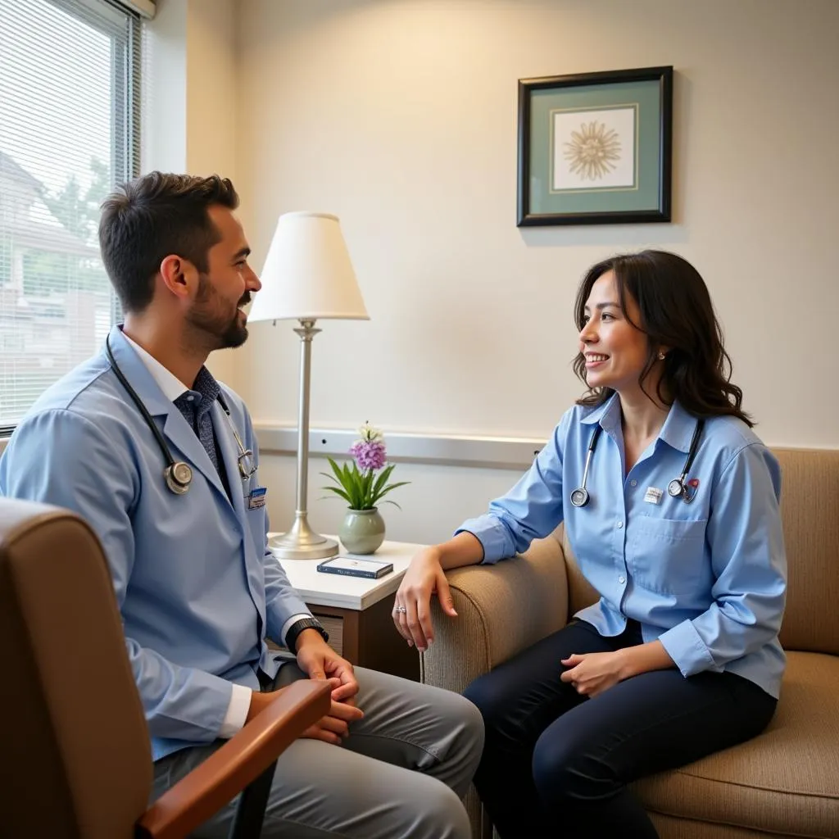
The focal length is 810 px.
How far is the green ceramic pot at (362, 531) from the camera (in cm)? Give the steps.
Edge pixels: (362, 509), (362, 555)
Physical size ≈ 13.1 cm
Apparent size = 555 − 509 = 46 px
Distance = focal length × physical size ÷ apparent size = 810 × 13.1 ÷ 46 = 230.7 cm
